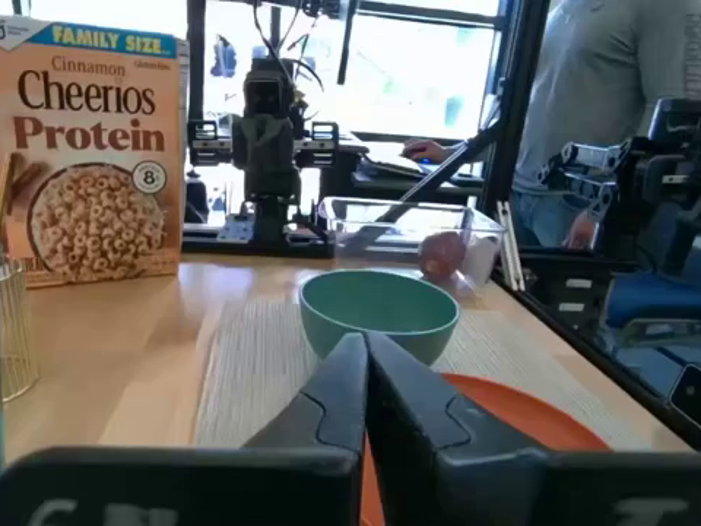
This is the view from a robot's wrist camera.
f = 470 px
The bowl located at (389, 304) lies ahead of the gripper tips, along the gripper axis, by 33.1 centimetres.
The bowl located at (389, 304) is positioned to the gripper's right.
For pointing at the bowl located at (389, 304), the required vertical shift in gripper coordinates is down.
